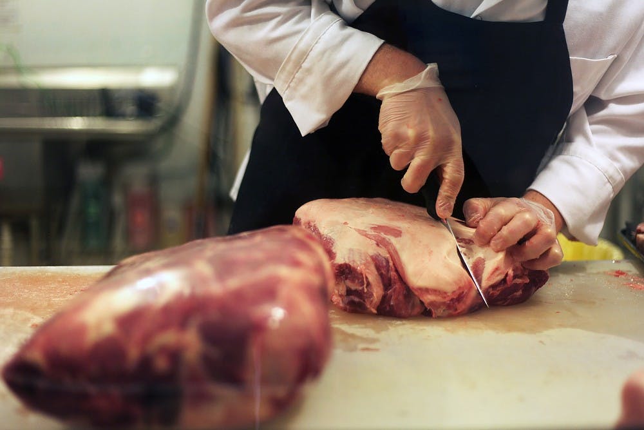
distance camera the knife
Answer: 112.1 cm
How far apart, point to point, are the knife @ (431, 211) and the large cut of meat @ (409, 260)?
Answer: 7.2 cm
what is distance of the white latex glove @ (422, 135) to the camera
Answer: 105.0 cm
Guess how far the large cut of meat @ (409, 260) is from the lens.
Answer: 109.6 cm
